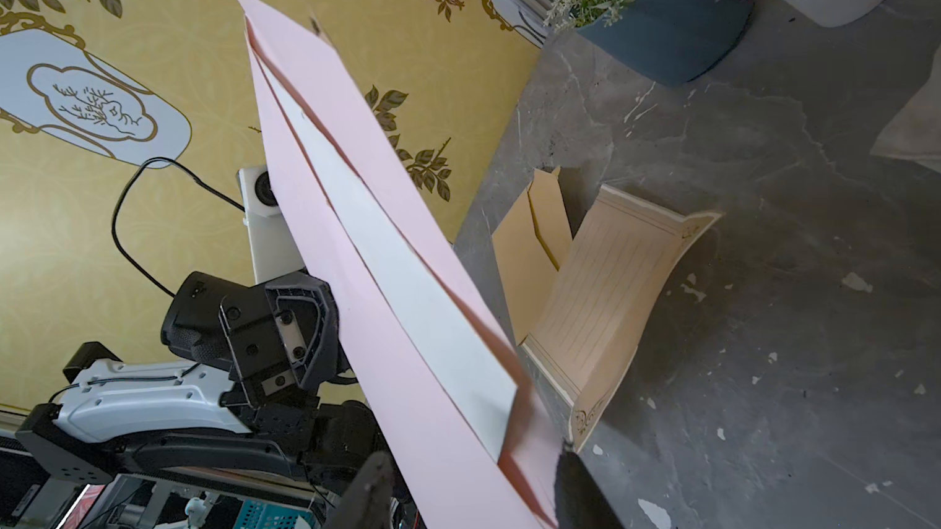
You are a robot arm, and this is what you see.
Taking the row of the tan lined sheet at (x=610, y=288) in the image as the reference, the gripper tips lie below it.
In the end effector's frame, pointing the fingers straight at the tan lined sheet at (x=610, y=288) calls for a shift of 13.4 cm to the right and 12.7 cm down.
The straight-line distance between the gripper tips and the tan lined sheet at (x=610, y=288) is 32.7 cm.
